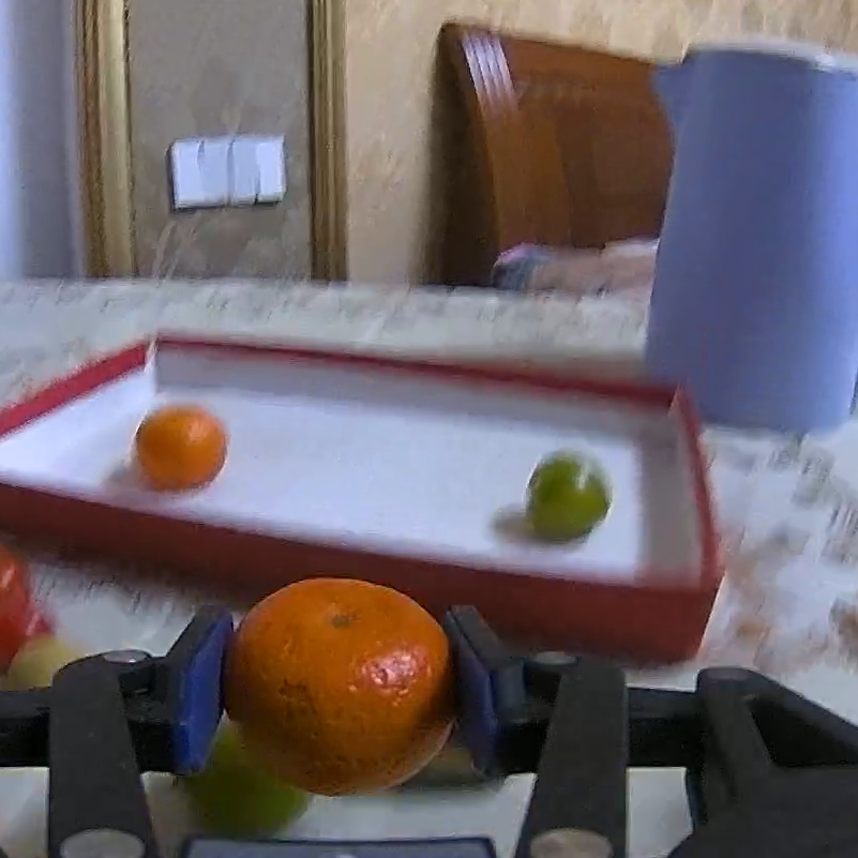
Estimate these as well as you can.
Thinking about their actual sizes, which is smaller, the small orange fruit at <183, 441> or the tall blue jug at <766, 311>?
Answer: the small orange fruit
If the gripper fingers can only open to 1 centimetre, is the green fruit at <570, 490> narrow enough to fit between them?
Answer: no
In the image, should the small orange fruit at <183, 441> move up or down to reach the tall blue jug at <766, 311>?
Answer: up
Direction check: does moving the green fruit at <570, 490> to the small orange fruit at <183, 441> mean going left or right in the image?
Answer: left
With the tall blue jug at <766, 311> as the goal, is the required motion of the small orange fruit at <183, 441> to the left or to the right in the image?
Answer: right
